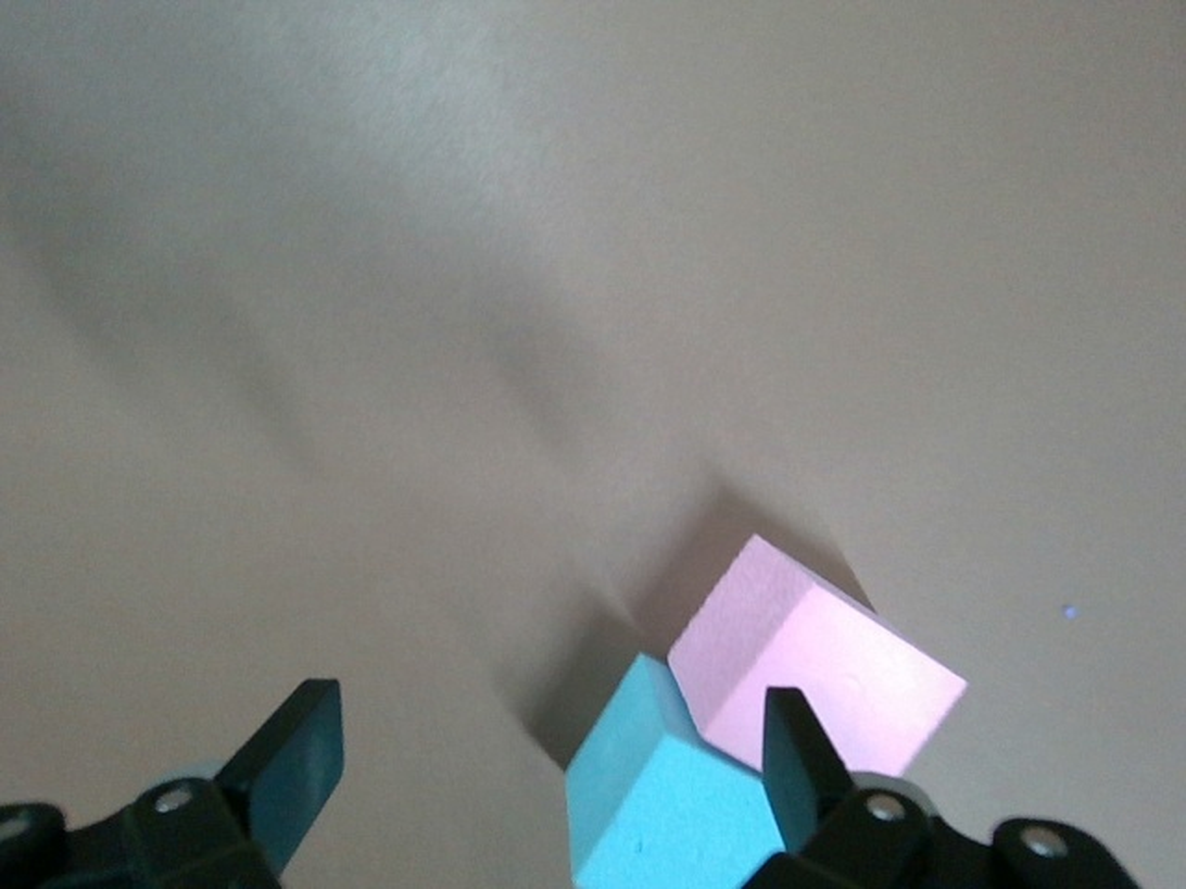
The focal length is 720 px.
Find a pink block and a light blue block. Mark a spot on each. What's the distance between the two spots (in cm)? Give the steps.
Pink block: at (816, 676), depth: about 22.1 cm
Light blue block: at (677, 806), depth: about 22.2 cm
Difference in the image plane: about 5.9 cm
Depth difference = 22.2 - 22.1 = 0.1 cm
Distance = sqrt(difference in the image plane^2 + depth difference^2) = sqrt(5.9^2 + 0.1^2) = 5.9 cm
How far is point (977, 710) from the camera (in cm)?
29.5
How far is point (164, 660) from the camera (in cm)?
26.6
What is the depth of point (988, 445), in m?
0.28
